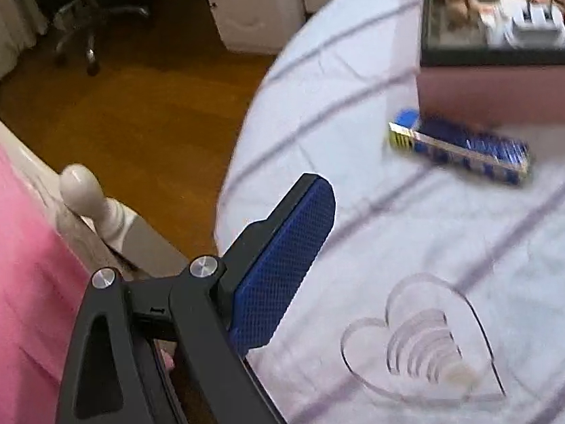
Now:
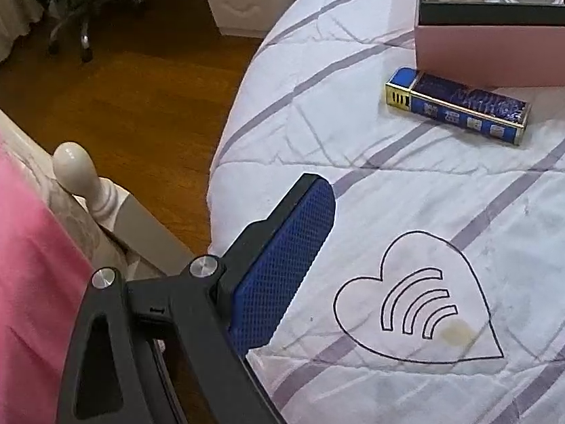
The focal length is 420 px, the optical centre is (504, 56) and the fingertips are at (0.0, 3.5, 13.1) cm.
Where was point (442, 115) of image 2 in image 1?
[445, 157]
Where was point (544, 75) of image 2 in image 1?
[546, 112]
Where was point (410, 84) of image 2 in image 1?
[413, 125]
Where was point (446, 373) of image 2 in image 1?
[451, 412]
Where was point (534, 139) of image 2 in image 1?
[537, 181]
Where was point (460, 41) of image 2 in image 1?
[462, 82]
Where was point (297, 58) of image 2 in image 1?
[300, 97]
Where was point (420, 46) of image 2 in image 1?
[422, 87]
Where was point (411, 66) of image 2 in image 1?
[413, 106]
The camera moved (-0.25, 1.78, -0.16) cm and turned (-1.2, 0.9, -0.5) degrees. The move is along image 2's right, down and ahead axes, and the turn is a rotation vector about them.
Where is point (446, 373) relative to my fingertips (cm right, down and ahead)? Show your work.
Match in image 1: (451, 412)
Lens distortion: too large to triangulate
Estimated depth ≈ 12.7 cm
Right of the camera ≈ -2.2 cm
Down from the camera ≈ 12.2 cm
Offset = (right, down, depth) - fingertips = (-2.2, 12.2, 12.7) - (0.0, 3.5, 13.1) = (-2.2, 8.7, -0.4) cm
Would the fingertips close on that exact spot? no
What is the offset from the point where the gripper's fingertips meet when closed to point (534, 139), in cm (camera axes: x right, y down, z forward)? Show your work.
Match in image 1: (537, 181)
Lens distortion: small
Corrected for the turn = (537, 181) rotated by (1.2, -0.9, 0.5) degrees = (529, 172)
Disparity in y = 172 - 139 = 33 px
Pixels from centre = 172 - 56 = 116 px
Depth = (focal length * move down - pixels from centre * move ahead) / disparity = (420 * 1.78 - 116 * (-0.16)) / 33 = (747.6 - (-18.56)) / 33 = 766.16 / 33 = 23.2 cm
Right of the camera = (x - centre x) * depth / focal length = (534 - 504) * 23.2 / 420 = 1.7 cm
Down from the camera = (y - centre y) * depth / focal length = (139 - 56) * 23.2 / 420 = 4.6 cm
Offset = (right, down, depth) - fingertips = (1.7, 4.6, 23.2) - (0.0, 3.5, 13.1) = (1.7, 1.1, 10.1) cm
Would the fingertips close on that exact spot? no
